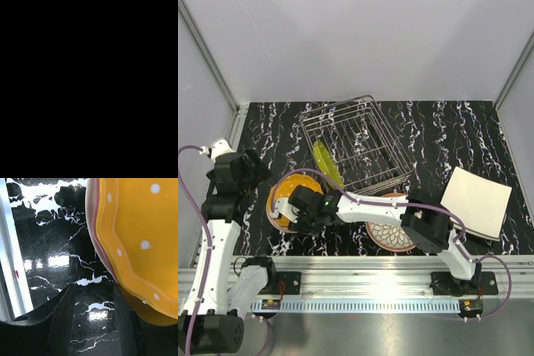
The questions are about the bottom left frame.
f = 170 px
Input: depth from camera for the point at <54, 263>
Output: It's about 18.3 cm away.
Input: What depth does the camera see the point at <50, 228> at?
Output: 17.3 cm.
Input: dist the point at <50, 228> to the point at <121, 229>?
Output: Around 7.6 cm, point to point.
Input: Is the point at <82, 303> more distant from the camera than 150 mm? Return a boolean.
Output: true
